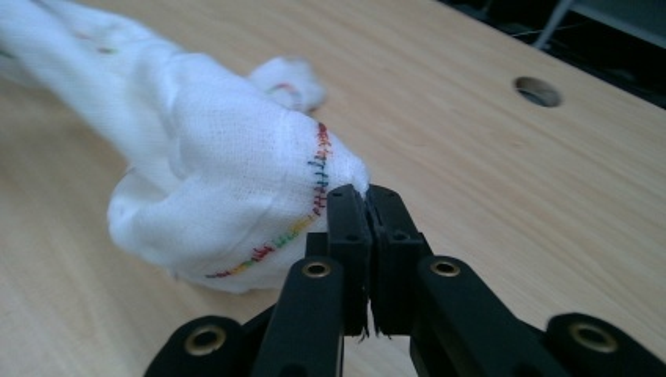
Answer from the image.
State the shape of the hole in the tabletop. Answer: Round
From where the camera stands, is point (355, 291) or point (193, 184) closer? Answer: That's point (355, 291).
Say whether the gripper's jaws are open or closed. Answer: Closed, or nearly so
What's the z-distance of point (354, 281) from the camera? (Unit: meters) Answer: 0.08 meters, roughly.
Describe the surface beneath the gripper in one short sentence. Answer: It is a light wood-grain tabletop.
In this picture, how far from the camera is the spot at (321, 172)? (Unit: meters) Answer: I'd say 0.11 meters.
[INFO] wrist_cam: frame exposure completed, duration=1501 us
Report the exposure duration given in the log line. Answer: The logged exposure duration is 1501 us.
